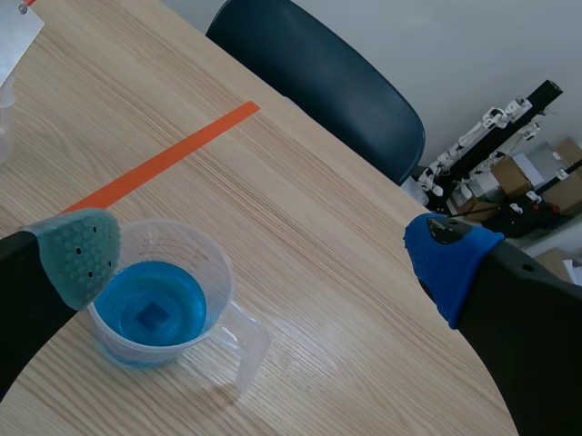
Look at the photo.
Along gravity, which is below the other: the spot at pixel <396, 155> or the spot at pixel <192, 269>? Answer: The spot at pixel <396, 155>.
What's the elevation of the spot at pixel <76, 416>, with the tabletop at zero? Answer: 0.0 cm.
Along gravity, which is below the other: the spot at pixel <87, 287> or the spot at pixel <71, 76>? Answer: The spot at pixel <71, 76>.
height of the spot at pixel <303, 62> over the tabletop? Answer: 2.4 cm.
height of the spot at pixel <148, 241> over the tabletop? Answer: 6.8 cm.
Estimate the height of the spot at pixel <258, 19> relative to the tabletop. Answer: 3.4 cm.
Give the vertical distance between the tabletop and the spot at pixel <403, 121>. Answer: 5.7 cm.
